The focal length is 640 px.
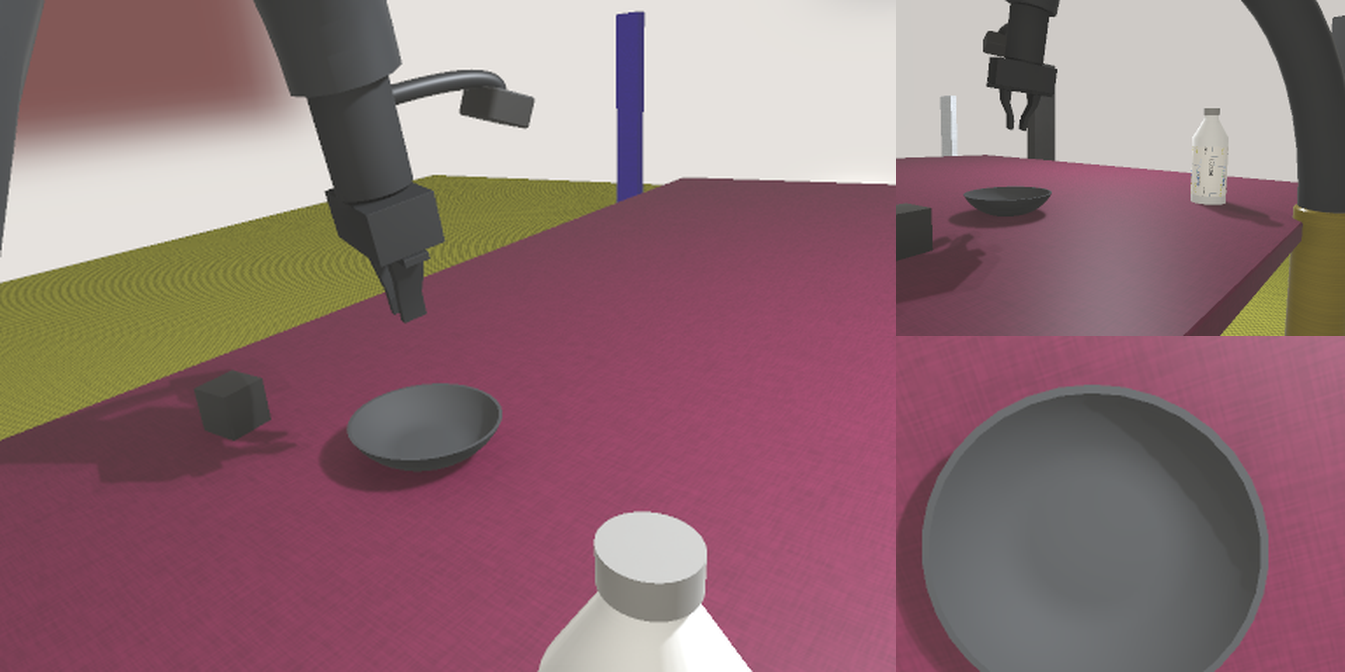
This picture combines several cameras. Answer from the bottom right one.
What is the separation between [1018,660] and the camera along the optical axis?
0.875ft

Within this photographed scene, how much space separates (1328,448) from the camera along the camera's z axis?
26.6 centimetres

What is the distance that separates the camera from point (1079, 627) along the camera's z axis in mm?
279

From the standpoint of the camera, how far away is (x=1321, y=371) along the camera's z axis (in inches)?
10.21

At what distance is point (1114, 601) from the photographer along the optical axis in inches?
10.97

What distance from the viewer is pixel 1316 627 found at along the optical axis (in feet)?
0.94

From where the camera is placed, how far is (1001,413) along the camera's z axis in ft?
0.76

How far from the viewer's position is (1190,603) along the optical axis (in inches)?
10.66

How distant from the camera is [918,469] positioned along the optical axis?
0.27 meters

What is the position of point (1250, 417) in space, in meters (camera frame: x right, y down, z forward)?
(0.052, -0.035, 0.263)
